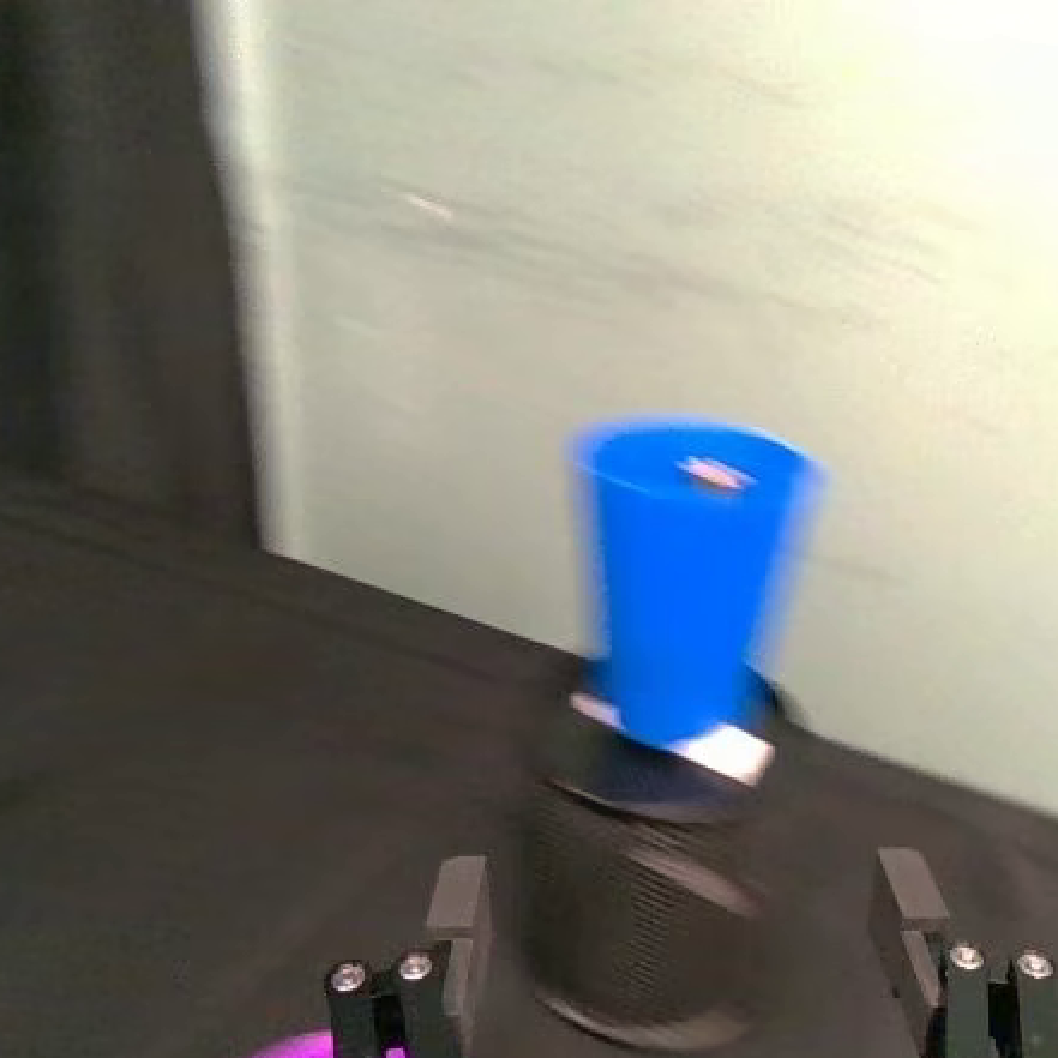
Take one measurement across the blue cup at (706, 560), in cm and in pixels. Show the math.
Actual size ≈ 8.8 cm
Endpoints: (692, 422), (723, 720)
Size in pixels = √((723 - 692)² + (720 - 422)²) = 300 px
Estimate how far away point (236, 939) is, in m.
0.32
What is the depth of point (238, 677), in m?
0.47
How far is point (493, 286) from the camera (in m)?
0.79
